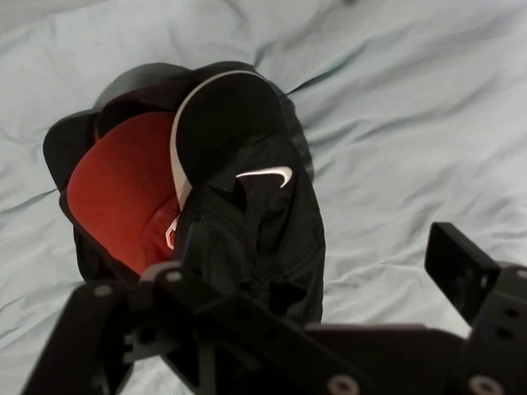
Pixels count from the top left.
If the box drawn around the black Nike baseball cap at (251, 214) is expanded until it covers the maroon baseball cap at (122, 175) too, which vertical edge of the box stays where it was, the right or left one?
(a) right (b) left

a

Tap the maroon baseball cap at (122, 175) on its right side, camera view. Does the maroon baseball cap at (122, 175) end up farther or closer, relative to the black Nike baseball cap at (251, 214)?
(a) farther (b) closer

a

